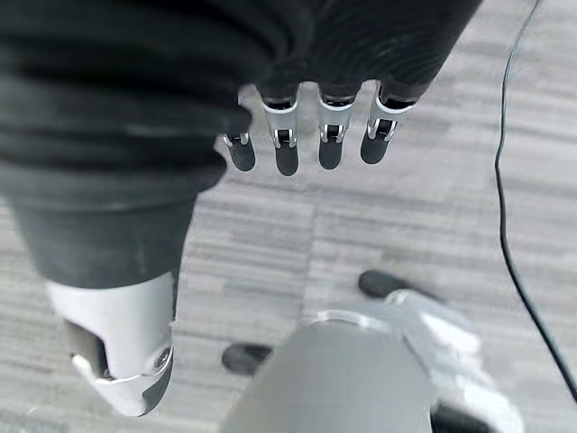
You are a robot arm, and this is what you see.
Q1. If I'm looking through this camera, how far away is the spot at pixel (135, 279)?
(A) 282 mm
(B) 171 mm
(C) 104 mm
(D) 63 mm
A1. D

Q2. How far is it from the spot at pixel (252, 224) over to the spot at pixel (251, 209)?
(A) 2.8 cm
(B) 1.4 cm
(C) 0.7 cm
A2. A

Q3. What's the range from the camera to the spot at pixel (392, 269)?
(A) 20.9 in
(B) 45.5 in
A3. A

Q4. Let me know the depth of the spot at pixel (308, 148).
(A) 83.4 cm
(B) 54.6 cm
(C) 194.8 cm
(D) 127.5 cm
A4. B

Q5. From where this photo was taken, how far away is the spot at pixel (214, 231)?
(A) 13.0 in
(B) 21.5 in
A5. B

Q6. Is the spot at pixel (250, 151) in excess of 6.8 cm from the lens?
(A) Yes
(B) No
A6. A

